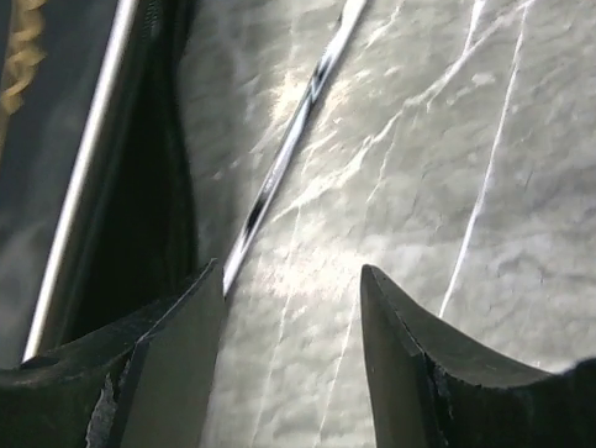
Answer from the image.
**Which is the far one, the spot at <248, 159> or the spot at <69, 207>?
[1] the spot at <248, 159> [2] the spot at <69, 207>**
[1]

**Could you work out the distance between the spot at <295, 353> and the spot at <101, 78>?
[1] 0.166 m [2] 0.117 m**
[1]

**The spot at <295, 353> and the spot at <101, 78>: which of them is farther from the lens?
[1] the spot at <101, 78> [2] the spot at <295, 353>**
[2]

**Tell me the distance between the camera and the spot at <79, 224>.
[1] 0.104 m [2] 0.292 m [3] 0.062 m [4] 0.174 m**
[4]

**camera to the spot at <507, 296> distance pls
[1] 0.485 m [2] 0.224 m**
[2]

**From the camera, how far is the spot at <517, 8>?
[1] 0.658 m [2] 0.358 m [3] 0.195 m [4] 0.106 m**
[3]

